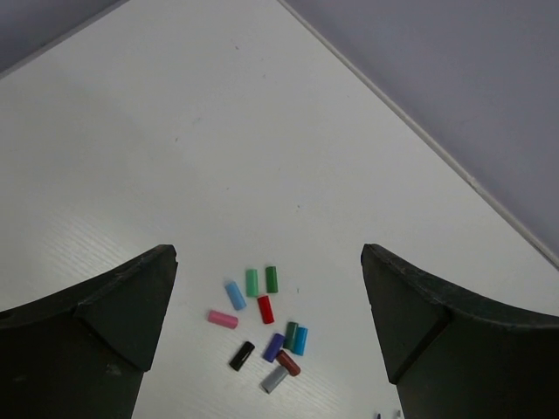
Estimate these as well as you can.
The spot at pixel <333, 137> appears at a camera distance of 0.50 metres.
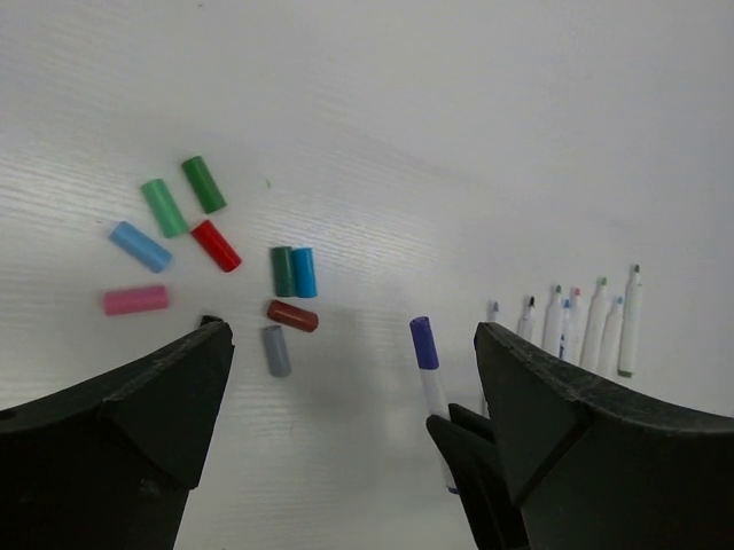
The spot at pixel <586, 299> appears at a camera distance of 0.41 metres.
